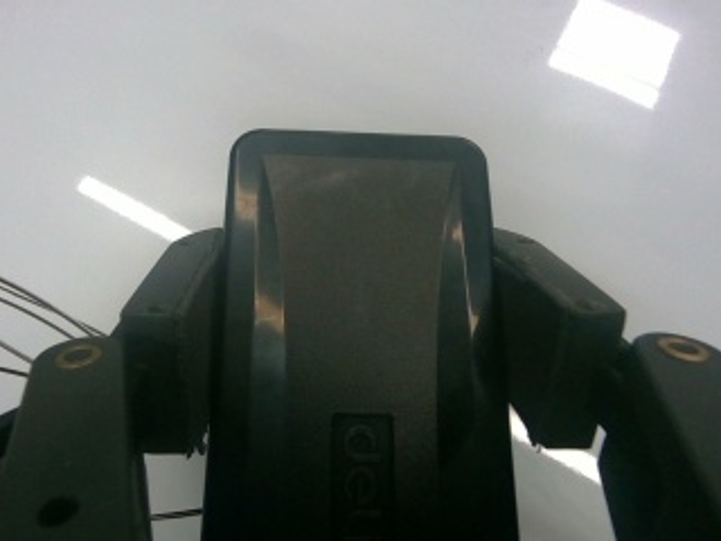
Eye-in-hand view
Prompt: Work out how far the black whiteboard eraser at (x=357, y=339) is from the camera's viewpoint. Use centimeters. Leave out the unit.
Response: 8.6

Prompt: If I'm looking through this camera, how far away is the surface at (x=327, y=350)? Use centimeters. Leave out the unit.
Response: 8.5

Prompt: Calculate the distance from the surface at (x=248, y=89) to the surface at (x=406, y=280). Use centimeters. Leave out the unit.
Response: 9.4

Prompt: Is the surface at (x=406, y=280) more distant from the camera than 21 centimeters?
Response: No

